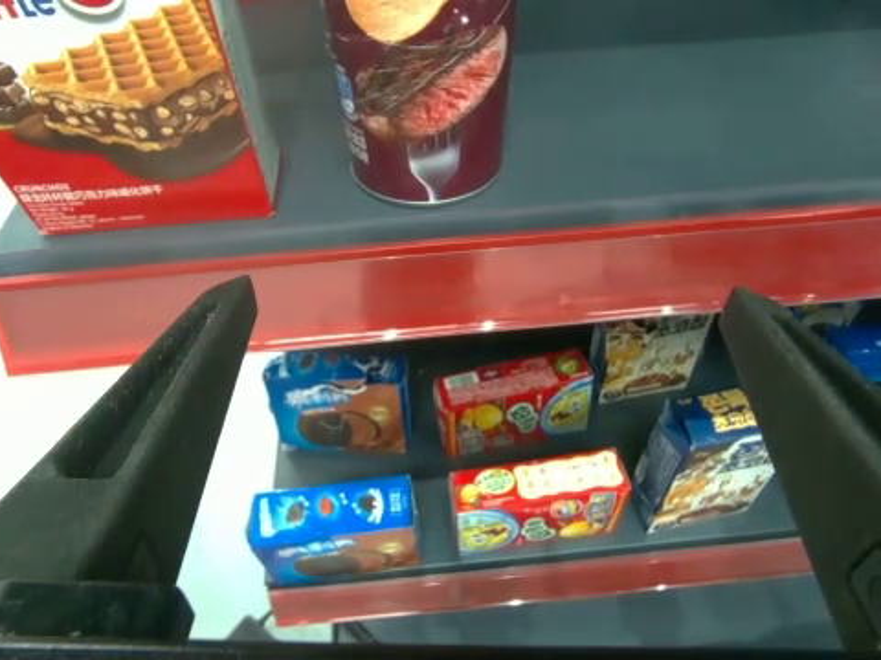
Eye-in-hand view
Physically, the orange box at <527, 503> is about 0.137 m in length.
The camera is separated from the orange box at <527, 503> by 0.468 m.
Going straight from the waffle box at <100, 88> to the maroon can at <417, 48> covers 0.102 m.
